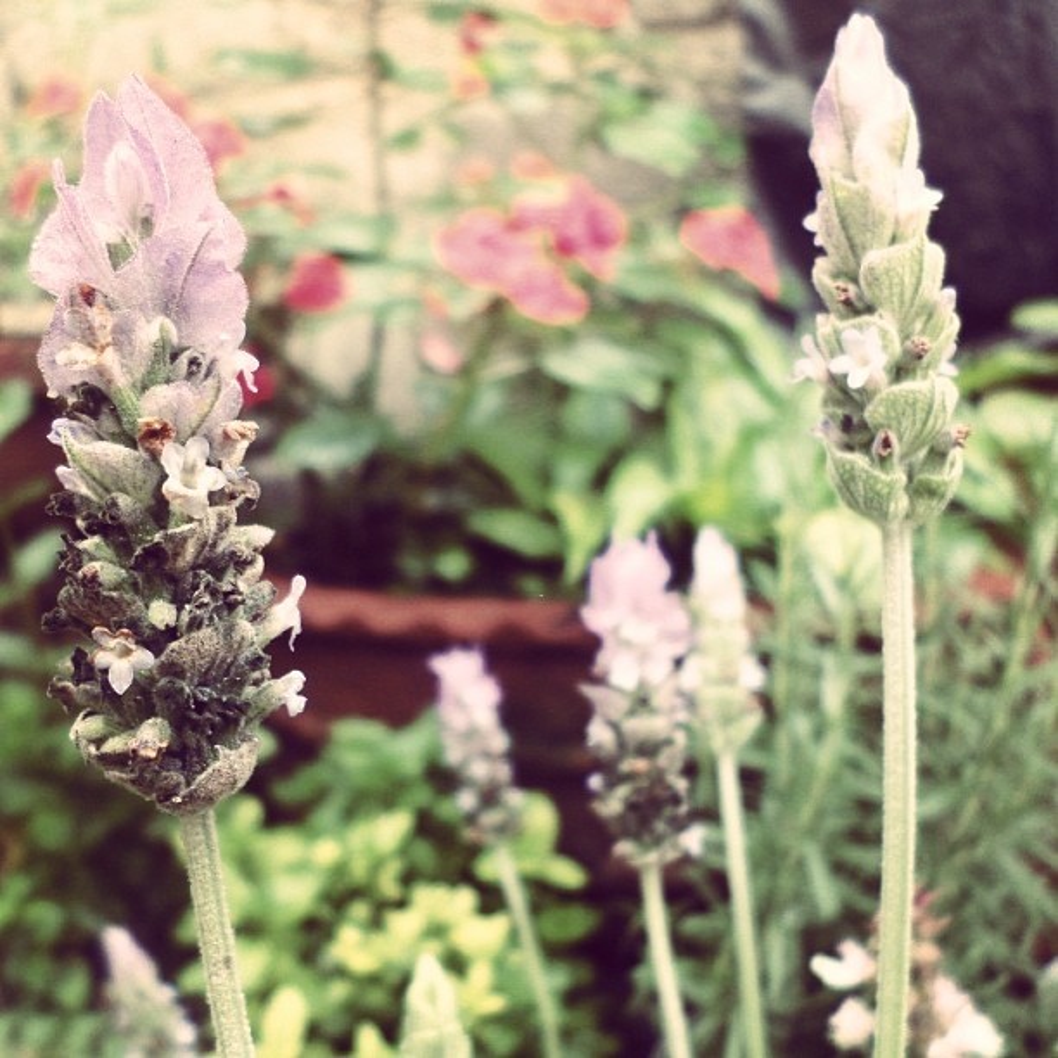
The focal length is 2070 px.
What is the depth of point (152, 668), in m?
0.14
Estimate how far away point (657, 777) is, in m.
0.20
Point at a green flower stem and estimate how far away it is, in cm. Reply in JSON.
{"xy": [215, 936], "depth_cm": 14.5}
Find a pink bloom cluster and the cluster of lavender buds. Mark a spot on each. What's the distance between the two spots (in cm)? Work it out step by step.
Pink bloom cluster: at (140, 254), depth ≈ 13.9 cm
Cluster of lavender buds: at (154, 467), depth ≈ 14.1 cm
Gap in the image plane ≈ 1.4 cm
Depth gap = 14.1 - 13.9 = 0.2 cm
Distance = √(gap in the image plane² + depth gap²) = √(1.4² + 0.2²) = 1.4 cm
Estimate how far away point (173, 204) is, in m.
0.14
